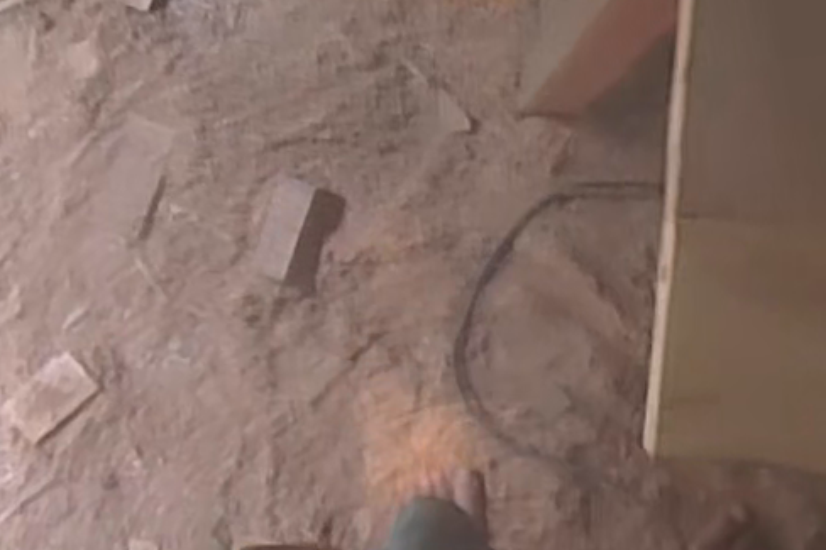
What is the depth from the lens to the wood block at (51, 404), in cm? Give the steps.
Edges: (15, 431), (85, 367)
Physical size across the view: about 10.7 cm
Size in pixels = sqrt((85 - 15)^2 + (431 - 367)^2) = 95 px
Focal length: about 1130 px
Distance = focal length * physical size / size in pixels = 1130 * 10.7 / 95 = 127.3 cm
